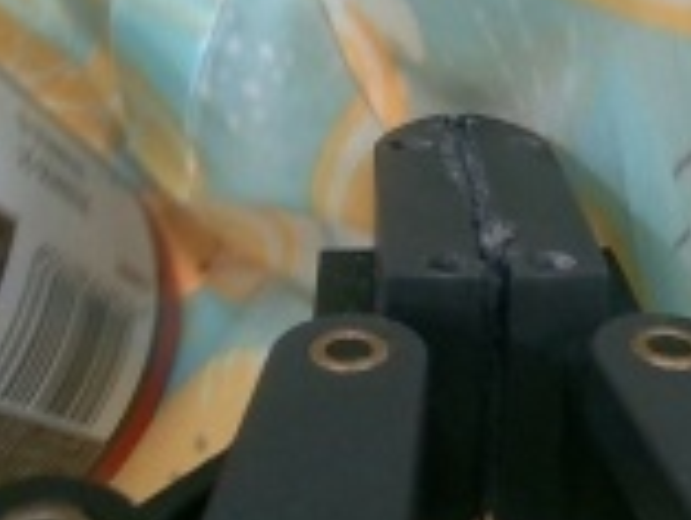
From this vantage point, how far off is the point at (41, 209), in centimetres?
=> 10.9
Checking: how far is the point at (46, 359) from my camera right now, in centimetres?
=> 11.2
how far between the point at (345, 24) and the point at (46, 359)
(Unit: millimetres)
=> 51
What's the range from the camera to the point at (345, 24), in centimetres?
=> 10.9
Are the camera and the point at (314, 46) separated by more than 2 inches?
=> Yep
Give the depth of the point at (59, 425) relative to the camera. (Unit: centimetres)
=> 12.0
